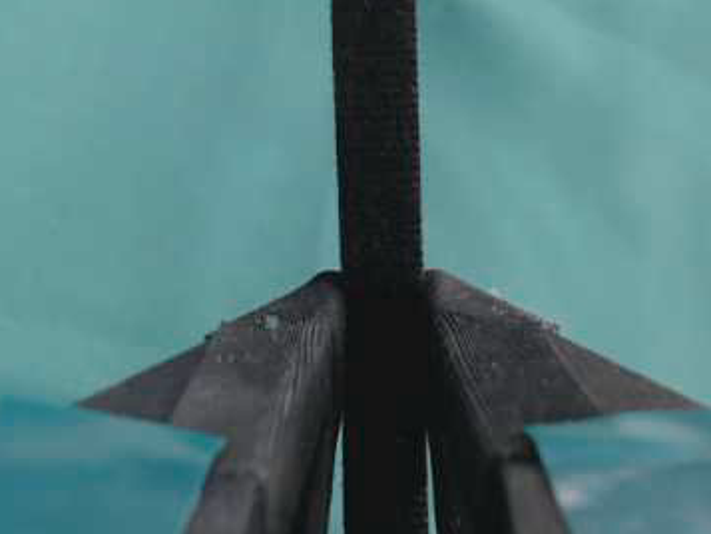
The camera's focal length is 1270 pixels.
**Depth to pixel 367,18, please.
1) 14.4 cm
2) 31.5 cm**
1)

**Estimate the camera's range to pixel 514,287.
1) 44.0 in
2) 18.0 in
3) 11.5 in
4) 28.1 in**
2)

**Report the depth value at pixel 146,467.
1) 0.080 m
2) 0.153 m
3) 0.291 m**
1)

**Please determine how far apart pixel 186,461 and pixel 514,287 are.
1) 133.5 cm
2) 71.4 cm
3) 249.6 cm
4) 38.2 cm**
4)

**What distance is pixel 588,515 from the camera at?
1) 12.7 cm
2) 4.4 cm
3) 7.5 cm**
3)

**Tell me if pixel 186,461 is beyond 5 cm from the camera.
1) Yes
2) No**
1)

